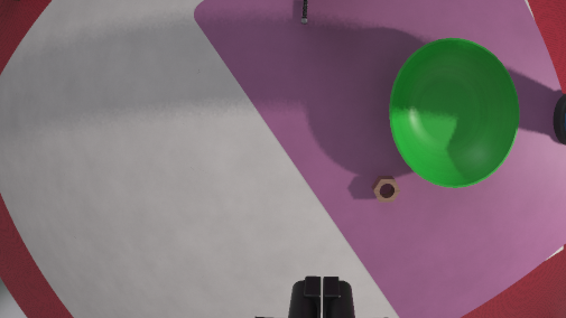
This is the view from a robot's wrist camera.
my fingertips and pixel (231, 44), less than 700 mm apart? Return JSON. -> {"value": true}
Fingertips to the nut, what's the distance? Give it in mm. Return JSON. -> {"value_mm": 258}
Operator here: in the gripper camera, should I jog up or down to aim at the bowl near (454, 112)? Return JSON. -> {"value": "up"}
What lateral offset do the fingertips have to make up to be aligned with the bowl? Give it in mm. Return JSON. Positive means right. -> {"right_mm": 177}
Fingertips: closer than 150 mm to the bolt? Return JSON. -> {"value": false}
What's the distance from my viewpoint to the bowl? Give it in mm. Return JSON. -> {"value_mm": 331}
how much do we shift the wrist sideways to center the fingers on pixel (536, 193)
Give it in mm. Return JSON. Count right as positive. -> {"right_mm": 367}
